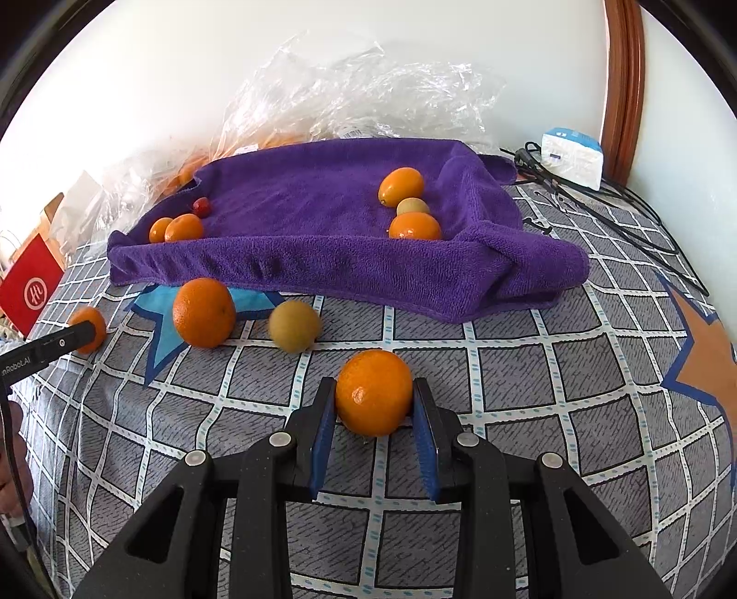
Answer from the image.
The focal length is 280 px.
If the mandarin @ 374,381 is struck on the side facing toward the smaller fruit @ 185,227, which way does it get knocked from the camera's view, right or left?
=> Right.
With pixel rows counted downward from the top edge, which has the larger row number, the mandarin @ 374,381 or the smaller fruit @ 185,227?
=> The mandarin.
